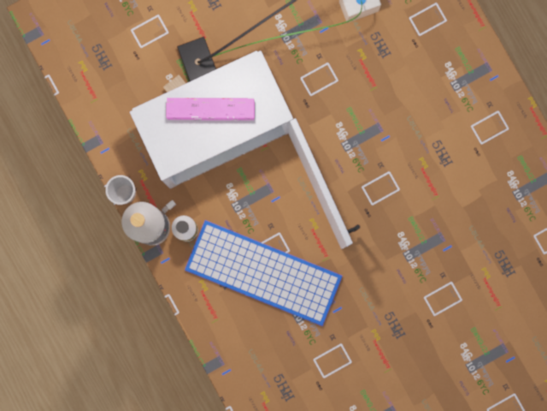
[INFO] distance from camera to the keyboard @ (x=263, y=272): 2.8 meters
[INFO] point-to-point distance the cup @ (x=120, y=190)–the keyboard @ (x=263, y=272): 0.4 meters
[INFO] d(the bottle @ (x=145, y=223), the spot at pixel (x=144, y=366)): 1.0 meters
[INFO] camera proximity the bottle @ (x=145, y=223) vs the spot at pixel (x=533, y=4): the bottle @ (x=145, y=223)
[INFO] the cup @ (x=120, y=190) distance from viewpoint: 2.9 meters
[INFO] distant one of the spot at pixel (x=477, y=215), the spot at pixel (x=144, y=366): the spot at pixel (x=144, y=366)
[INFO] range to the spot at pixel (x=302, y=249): 2.8 meters
